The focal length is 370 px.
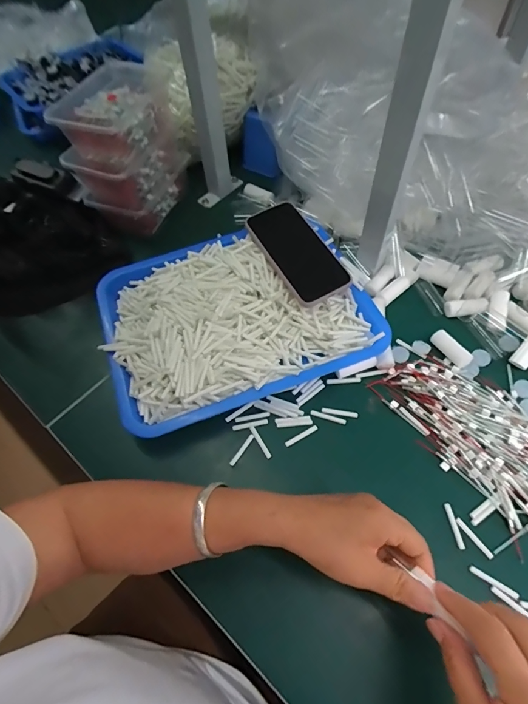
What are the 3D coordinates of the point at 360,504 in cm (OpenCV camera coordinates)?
(7.6, 11.9, 29.4)

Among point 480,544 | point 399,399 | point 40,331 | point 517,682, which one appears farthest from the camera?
point 40,331

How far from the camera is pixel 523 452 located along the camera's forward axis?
39.0cm

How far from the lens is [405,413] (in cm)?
42.3

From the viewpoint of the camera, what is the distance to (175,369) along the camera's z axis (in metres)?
0.41

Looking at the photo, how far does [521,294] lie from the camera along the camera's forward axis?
48.1cm

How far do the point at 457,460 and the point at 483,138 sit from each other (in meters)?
0.41

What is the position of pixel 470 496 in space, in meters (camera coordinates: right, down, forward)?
(0.207, 0.145, 0.375)

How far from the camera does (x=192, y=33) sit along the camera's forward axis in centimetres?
44.0

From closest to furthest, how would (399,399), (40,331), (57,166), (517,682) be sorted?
(517,682)
(399,399)
(40,331)
(57,166)

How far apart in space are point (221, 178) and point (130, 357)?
336 mm

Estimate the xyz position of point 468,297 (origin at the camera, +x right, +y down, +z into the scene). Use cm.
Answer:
(26.9, -7.2, 49.3)

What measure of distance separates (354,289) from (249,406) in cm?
19.7

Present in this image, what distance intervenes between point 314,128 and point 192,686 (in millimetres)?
610

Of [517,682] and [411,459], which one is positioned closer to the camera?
[517,682]

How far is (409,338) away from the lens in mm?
474

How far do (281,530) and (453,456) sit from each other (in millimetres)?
215

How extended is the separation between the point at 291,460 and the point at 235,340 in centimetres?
15.0

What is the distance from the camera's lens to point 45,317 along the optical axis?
19.08 inches

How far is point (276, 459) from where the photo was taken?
0.41 metres

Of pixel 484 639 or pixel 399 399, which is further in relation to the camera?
pixel 399 399

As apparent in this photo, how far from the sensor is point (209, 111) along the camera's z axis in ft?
1.67

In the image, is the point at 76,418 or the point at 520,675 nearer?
the point at 520,675
